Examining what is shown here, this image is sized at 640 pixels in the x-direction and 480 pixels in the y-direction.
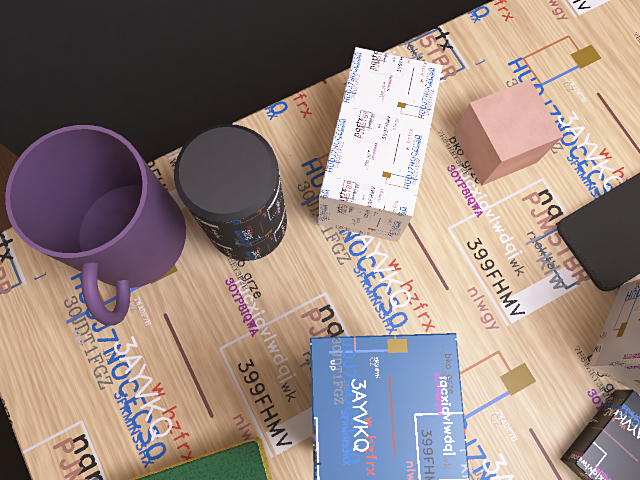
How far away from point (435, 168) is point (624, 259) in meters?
0.170

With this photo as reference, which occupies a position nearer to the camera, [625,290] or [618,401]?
[618,401]

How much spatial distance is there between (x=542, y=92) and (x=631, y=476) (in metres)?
0.319

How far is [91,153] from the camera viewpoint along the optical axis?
40.2 centimetres

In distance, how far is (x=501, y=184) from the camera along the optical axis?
478 mm

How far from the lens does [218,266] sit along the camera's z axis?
0.458 meters

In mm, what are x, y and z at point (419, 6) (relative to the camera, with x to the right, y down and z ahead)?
(175, -410, 978)

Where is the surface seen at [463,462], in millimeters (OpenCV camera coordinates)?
(63, 98, 246)

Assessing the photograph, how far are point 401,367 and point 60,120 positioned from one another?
69.4cm

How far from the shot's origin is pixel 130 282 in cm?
43.4

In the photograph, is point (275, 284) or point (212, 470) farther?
point (275, 284)

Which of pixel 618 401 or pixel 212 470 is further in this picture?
pixel 618 401

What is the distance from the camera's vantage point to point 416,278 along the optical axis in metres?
0.457

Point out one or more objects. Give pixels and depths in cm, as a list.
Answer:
- can (233,190): 34.6 cm
- mug (91,207): 46.5 cm

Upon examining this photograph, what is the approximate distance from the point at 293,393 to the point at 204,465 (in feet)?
0.277

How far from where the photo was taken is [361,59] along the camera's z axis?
422 mm

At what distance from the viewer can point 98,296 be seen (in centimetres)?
36.1

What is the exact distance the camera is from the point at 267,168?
1.146 ft
